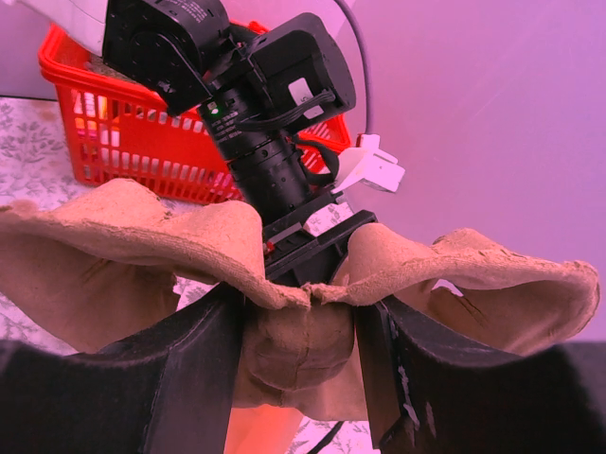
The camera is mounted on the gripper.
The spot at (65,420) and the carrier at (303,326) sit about 7.2 centimetres from each other.
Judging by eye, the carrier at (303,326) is 10.8 centimetres from the camera.
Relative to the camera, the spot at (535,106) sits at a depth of 59.4 centimetres.
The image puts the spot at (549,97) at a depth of 57.7 centimetres.
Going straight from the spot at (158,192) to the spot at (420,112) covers 54.0 centimetres.
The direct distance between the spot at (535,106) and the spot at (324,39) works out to 50.6 centimetres.
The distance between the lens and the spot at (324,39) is 24.6 centimetres.
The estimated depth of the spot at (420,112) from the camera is 76.1 centimetres.
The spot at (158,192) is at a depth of 66.6 centimetres.
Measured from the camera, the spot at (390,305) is 10.3 centimetres away.
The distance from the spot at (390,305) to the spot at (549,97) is 64.0 centimetres.
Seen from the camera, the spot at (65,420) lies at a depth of 4.2 centimetres.
